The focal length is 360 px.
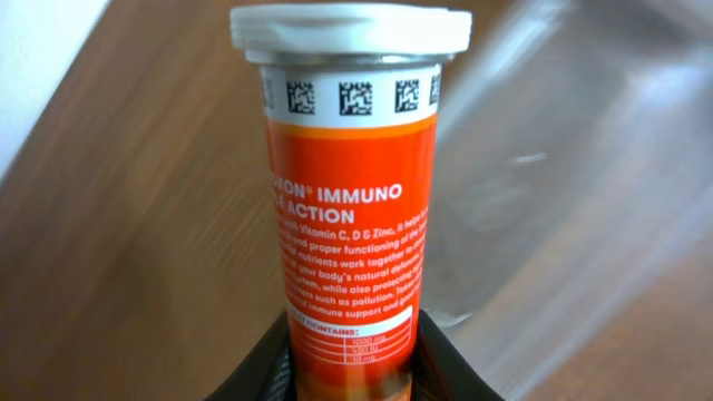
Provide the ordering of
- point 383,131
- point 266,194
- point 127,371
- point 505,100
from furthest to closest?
point 127,371 > point 266,194 > point 505,100 > point 383,131

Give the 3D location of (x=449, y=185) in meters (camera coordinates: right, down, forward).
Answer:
(0.072, -0.013, 0.287)

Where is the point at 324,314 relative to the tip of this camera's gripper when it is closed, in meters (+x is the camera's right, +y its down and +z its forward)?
(-0.006, -0.011, -0.024)

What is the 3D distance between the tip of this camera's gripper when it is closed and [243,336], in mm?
263

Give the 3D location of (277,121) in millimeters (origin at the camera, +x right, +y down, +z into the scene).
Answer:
(-14, -14, 62)

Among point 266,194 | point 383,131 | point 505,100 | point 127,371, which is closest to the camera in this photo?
point 383,131

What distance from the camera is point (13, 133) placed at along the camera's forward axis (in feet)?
1.087

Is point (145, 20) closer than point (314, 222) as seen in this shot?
No

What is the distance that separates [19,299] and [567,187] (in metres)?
0.519

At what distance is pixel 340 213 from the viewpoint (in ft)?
0.204

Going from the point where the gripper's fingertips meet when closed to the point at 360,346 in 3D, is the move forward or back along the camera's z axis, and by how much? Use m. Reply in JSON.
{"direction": "back", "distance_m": 0.022}

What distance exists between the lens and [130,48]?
0.330 meters

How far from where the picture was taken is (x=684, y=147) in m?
0.259

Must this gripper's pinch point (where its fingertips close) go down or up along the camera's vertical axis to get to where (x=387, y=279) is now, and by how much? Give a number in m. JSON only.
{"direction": "up", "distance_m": 0.019}

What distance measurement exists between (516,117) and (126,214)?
35.3 centimetres

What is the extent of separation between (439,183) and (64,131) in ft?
1.171

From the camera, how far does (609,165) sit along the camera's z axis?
0.878ft

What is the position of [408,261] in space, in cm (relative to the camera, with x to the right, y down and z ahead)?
(1.0, 1.2, 7.1)

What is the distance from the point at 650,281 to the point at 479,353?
137mm

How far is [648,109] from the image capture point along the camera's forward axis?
0.262 m

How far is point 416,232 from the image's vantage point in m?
0.070

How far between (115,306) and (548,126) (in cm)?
41.5

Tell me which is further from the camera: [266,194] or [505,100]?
[266,194]

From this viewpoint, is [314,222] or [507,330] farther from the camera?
[507,330]

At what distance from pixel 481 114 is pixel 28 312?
470 mm

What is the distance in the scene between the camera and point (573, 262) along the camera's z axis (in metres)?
0.274

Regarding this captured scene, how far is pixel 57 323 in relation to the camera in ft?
1.161
